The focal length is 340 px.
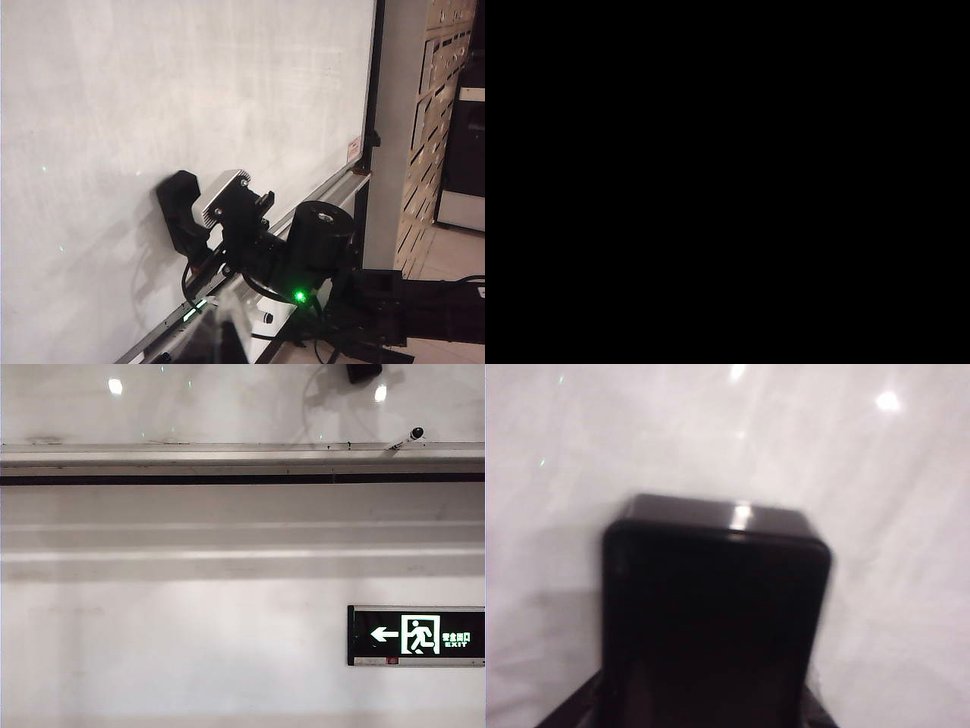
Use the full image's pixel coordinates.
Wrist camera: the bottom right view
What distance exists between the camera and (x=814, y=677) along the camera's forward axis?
12.9 cm

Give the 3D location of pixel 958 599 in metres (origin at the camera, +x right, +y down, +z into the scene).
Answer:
(0.078, 0.019, 0.119)

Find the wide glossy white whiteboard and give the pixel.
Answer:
[894,515]

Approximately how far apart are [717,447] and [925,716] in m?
0.13

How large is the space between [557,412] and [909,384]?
0.337ft

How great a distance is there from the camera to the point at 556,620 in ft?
0.39

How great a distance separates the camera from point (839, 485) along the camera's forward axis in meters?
0.11

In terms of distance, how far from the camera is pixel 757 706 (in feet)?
0.35

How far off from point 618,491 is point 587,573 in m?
0.03

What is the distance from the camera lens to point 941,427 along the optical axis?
0.345 ft

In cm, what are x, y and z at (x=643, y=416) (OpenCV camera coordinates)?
(-2.6, -3.7, 10.1)

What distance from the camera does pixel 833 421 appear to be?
10.3 cm

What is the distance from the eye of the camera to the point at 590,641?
4.82 inches

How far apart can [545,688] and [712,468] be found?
0.331ft

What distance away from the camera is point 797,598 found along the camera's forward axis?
101 millimetres
